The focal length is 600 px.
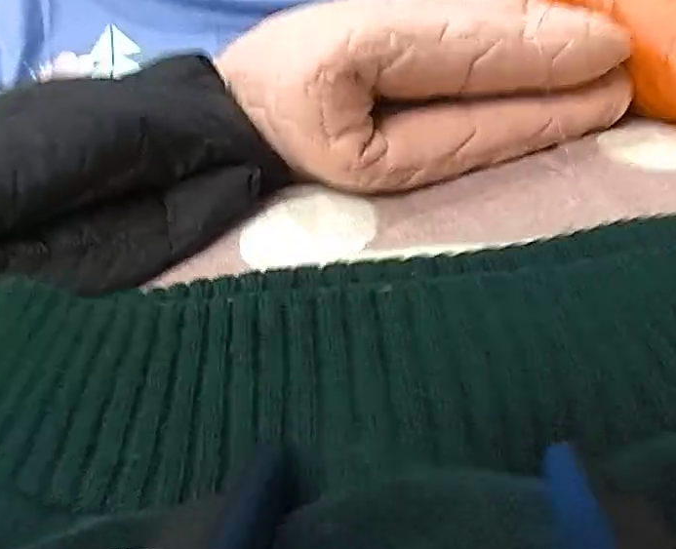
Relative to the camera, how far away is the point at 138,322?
0.152m

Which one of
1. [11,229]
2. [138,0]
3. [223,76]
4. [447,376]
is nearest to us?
[447,376]

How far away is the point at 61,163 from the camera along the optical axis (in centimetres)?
24.8

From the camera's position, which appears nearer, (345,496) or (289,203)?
(345,496)

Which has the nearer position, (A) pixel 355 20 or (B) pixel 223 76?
(A) pixel 355 20

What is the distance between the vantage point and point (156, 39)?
0.845 metres

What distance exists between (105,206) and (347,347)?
0.173 m

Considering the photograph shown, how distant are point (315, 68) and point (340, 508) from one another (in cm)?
21.2

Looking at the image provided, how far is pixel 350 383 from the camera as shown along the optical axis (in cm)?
14.2

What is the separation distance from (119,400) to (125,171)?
163 mm

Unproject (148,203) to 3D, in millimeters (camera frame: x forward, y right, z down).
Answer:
(280, -92, -35)

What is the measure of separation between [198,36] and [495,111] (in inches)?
26.76

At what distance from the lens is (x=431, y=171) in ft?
0.983

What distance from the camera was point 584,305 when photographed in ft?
0.498

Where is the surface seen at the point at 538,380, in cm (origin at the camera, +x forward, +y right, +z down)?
(13.7, 4.8, 2.6)

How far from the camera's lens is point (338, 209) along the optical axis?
0.981ft

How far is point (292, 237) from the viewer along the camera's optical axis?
28.5 cm

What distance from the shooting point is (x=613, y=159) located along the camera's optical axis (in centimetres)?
30.4

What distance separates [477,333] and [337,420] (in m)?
0.043

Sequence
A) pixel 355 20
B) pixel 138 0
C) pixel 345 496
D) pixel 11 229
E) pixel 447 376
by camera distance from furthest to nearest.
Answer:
pixel 138 0 > pixel 355 20 > pixel 11 229 > pixel 447 376 > pixel 345 496

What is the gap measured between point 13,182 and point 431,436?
0.209m

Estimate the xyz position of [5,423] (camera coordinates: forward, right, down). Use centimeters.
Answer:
(12.4, -8.0, 3.4)
